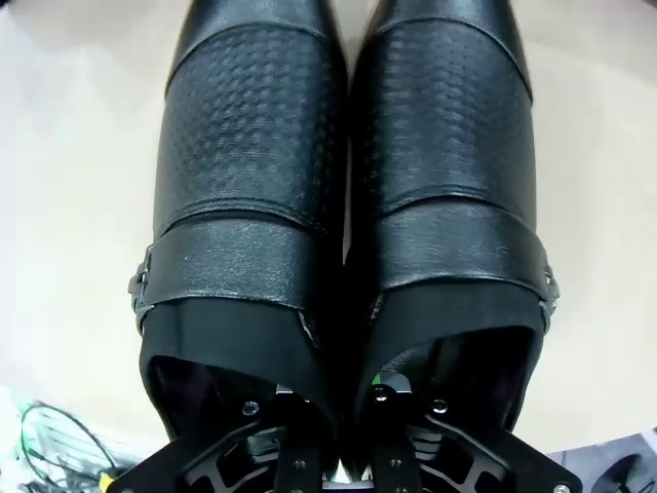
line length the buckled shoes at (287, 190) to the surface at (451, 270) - 5.2 centimeters
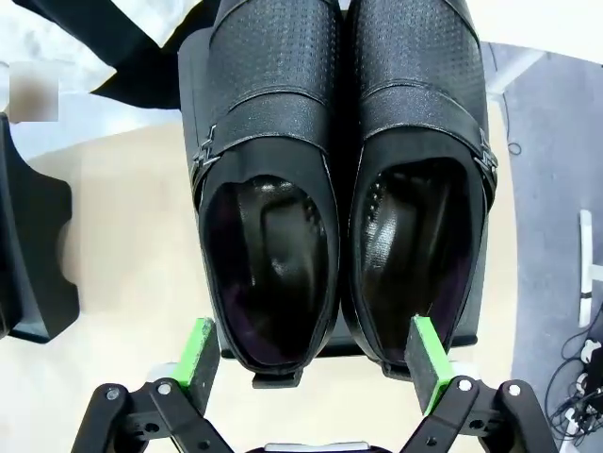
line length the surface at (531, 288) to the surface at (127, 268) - 122.5 centimeters
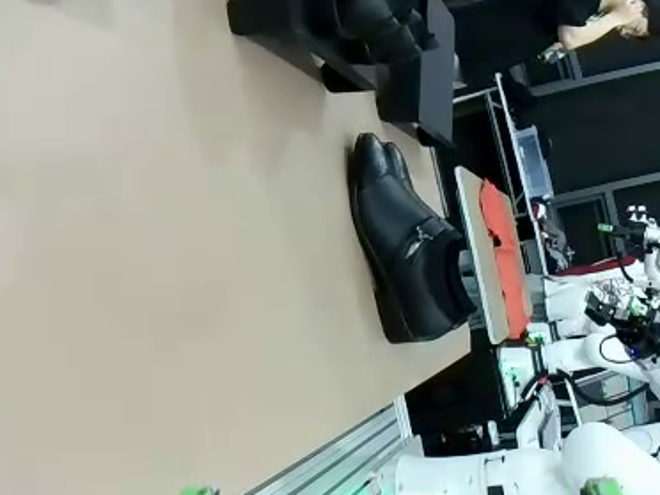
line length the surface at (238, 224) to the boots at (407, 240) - 28.6 centimeters
